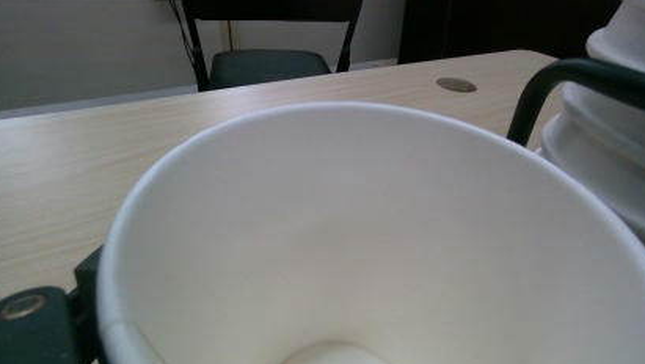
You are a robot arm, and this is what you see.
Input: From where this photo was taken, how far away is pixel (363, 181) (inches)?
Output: About 4.0 inches.
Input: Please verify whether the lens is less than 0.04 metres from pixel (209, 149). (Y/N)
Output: N.
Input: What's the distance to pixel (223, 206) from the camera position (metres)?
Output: About 0.084 metres.
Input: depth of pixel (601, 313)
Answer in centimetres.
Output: About 6.3 centimetres.
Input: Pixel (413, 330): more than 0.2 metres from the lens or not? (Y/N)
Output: N.
